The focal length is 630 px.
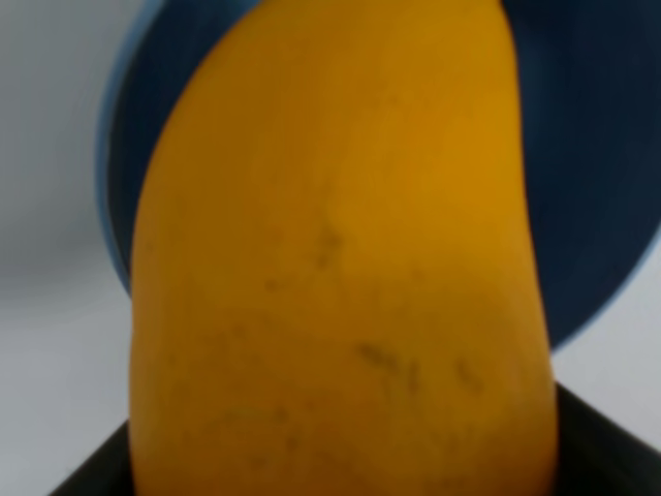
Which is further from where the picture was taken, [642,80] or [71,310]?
[71,310]

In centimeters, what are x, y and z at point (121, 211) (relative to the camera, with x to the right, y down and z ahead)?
(-3.5, -0.6, 10.7)

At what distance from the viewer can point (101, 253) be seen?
16.1 cm

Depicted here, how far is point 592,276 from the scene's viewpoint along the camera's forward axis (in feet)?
0.468

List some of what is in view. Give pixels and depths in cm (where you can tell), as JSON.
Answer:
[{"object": "mango", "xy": [341, 269]}, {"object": "blue bowl", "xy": [590, 155], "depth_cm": 14.7}]

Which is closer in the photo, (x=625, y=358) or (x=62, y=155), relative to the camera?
(x=62, y=155)

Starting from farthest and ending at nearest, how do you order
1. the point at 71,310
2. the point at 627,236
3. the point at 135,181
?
the point at 71,310 → the point at 627,236 → the point at 135,181

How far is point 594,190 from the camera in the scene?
0.146 metres

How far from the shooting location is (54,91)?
142 millimetres

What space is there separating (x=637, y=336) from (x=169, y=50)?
0.546ft

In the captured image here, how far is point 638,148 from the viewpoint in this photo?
136 mm

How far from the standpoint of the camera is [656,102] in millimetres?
129

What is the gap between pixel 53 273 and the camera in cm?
16.2

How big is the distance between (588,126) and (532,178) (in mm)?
19

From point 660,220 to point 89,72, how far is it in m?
0.127

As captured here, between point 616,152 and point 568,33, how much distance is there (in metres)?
0.028

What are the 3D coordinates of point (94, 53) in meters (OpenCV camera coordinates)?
(-0.052, -0.042, 0.140)

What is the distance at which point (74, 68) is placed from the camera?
0.140m
